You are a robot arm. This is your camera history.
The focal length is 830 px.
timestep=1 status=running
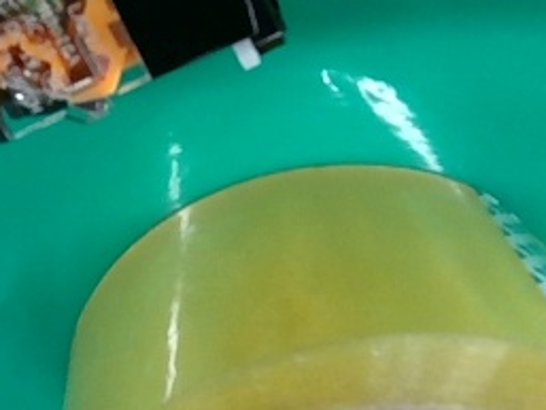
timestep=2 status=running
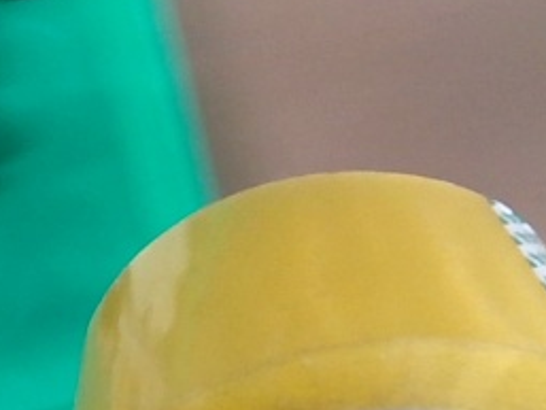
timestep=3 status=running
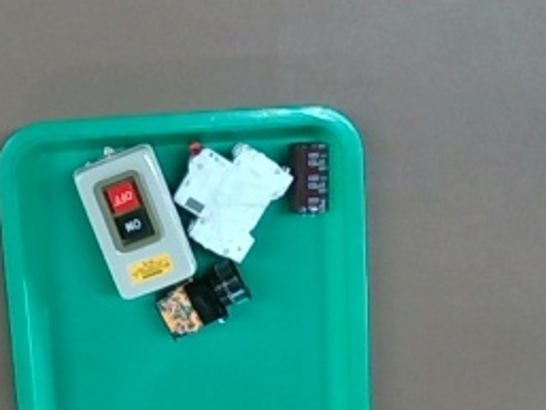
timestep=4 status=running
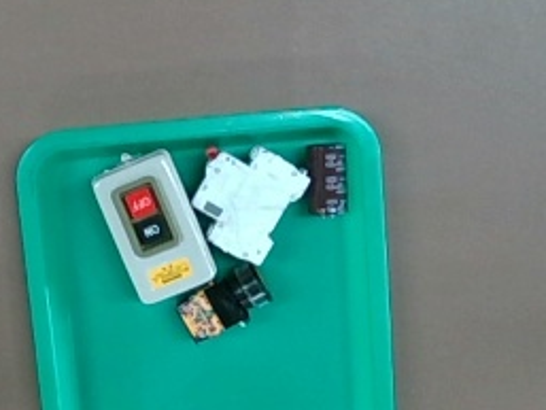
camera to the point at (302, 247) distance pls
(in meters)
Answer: 0.632
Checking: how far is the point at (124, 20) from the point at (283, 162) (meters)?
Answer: 0.156
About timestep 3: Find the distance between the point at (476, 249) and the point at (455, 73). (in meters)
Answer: 0.136
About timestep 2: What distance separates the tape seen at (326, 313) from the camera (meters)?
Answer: 0.122
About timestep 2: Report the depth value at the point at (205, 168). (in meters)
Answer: 0.364
